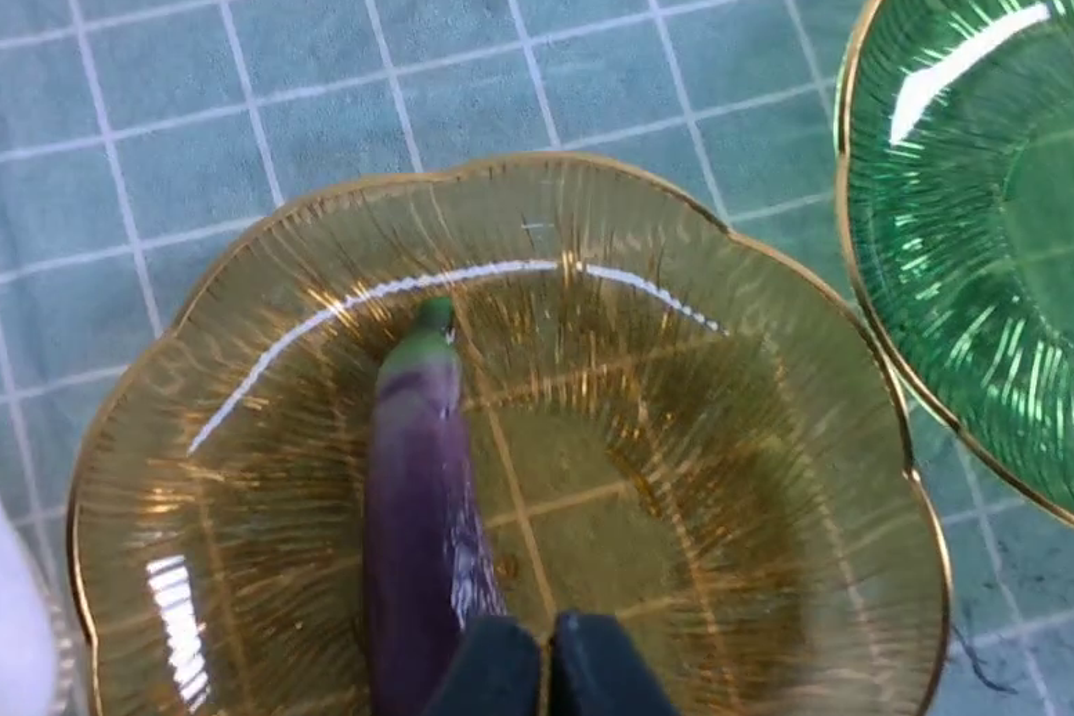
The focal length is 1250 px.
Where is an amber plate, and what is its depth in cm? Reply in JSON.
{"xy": [702, 502], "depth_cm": 40.1}
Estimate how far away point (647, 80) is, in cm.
43.3
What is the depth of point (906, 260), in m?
0.417
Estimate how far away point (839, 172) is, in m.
0.391
